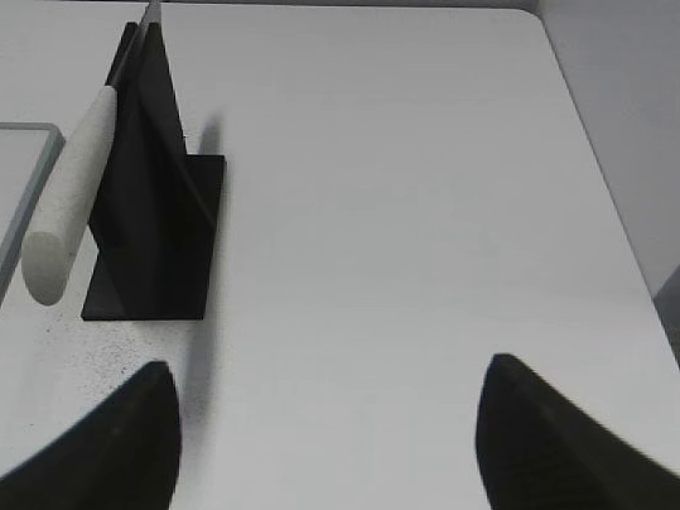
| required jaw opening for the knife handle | 2.3 centimeters |
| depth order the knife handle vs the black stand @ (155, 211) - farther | the black stand |
